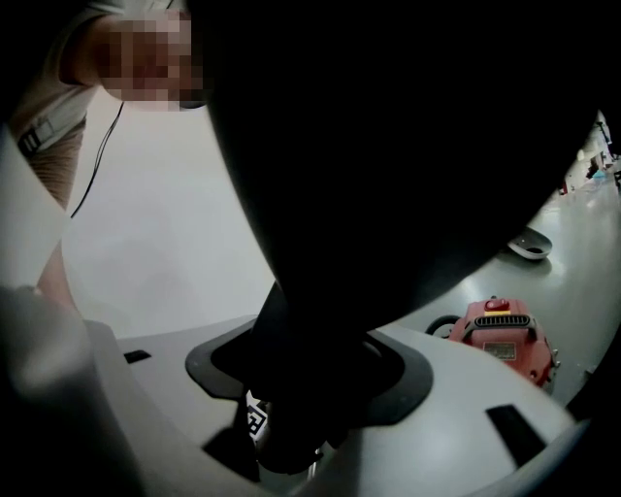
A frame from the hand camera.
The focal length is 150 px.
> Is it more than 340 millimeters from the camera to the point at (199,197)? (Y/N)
Y.
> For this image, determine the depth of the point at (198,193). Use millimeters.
625
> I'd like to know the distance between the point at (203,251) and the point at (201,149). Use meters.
0.638
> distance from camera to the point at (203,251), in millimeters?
579
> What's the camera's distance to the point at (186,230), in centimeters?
54.7
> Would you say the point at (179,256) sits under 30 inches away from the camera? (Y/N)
Y.
